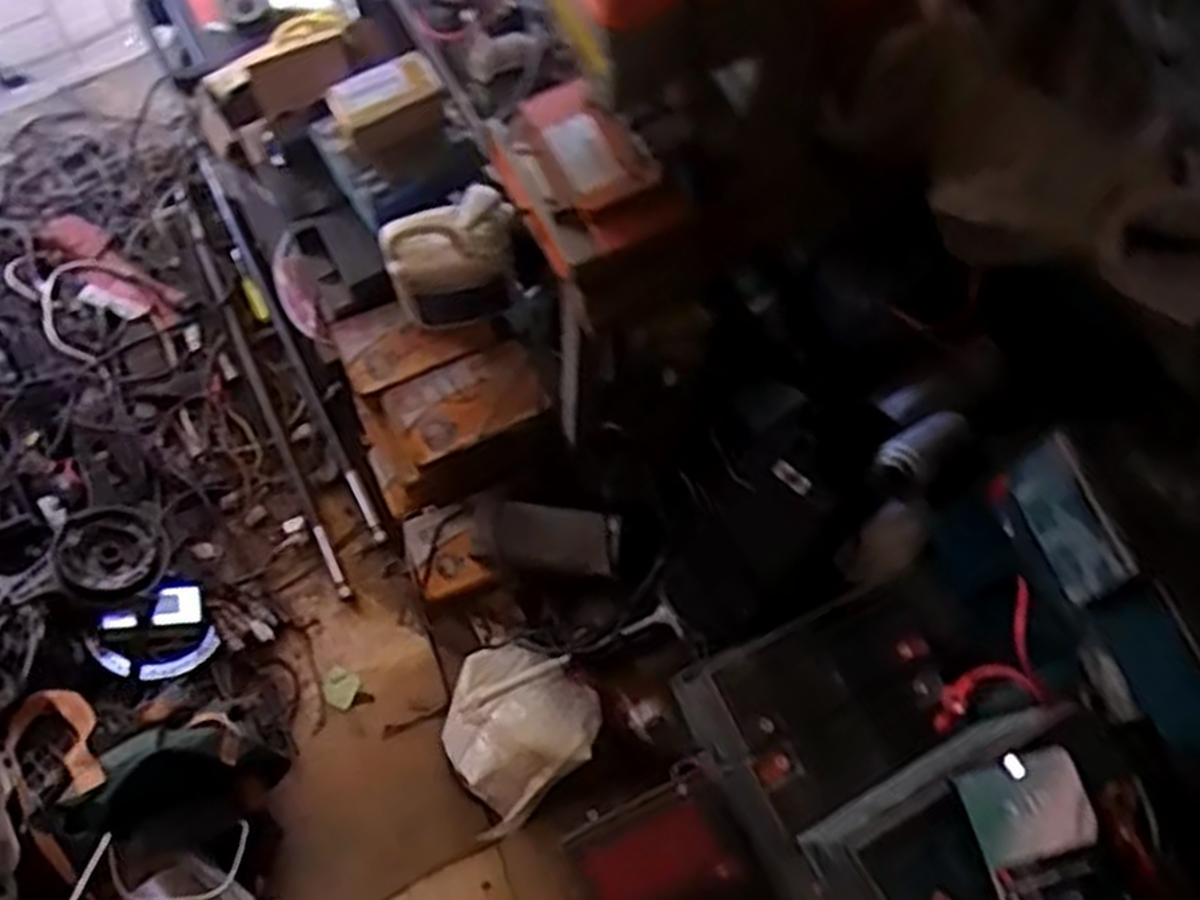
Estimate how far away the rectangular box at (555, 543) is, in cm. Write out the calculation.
Opposite edges: (473, 529), (618, 547)
Physical size ≈ 16.3 cm
Size in pixels = √((618 − 473)² + (547 − 529)²) = 146 px
Focal length ≈ 1030 px
Depth = focal length × physical size / size in pixels = 1030 × 16.3 / 146 = 115.0 cm
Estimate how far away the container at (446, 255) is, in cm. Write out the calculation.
Opposite edges: (471, 185), (471, 322)
Physical size ≈ 15.0 cm
Size in pixels = 322 − 185 = 137 px
Depth = focal length × physical size / size in pixels = 1030 × 15.0 / 137 = 112.8 cm
